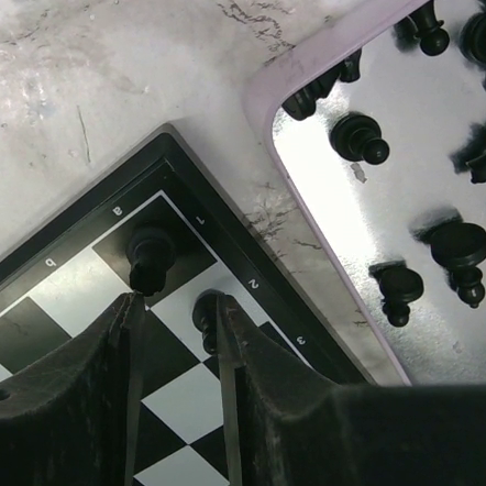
Question: Which do the jaws come closer to, the board near 40,297 or the black chessman near 460,242?
Options: the black chessman | the board
Answer: the board

